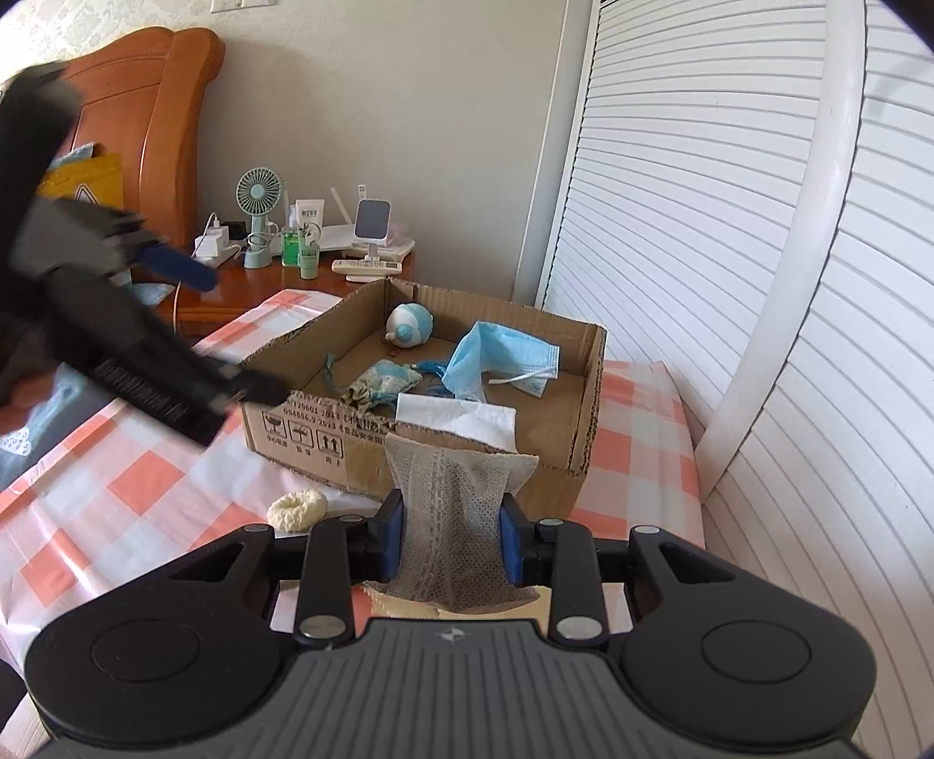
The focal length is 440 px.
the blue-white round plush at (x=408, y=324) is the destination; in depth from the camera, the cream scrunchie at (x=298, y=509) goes farther
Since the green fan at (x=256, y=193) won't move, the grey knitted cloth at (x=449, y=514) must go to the left in the image to meet it.
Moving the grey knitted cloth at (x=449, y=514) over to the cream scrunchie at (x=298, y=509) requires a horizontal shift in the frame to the left.
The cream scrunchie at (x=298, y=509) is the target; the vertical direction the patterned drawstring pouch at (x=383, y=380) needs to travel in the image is down.
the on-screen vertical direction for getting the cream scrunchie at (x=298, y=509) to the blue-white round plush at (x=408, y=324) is up
